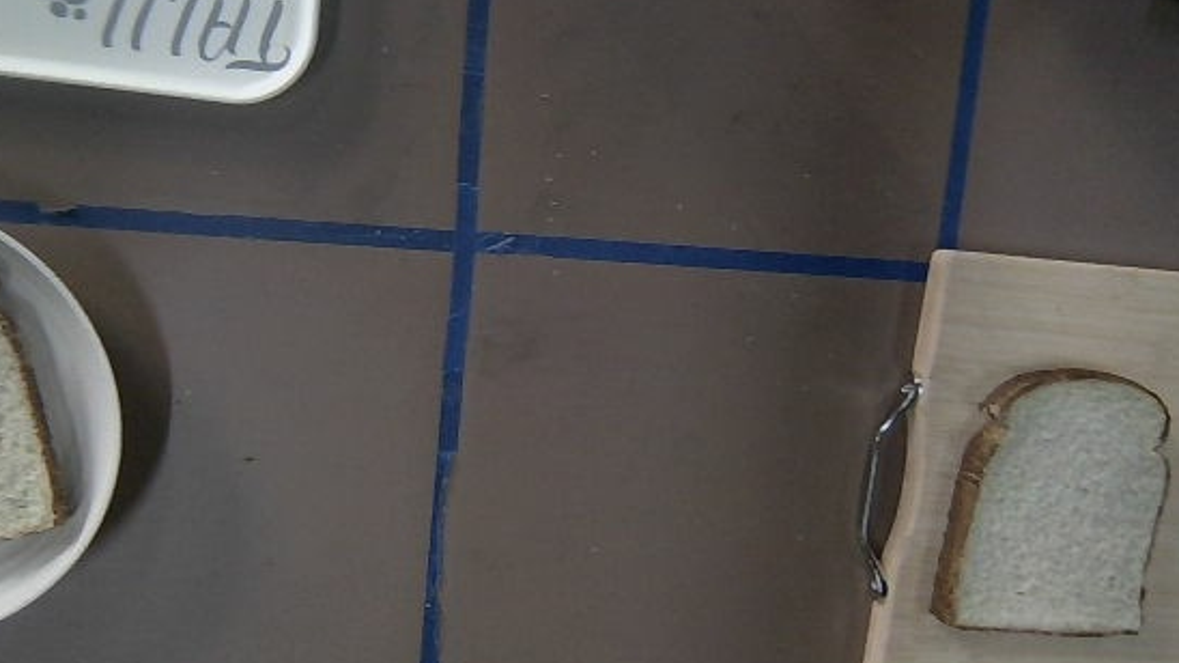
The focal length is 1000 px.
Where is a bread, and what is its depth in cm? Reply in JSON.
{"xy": [1059, 491], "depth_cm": 49.0}
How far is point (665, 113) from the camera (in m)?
0.463
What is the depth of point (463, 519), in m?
0.484
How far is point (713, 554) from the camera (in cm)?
50.1
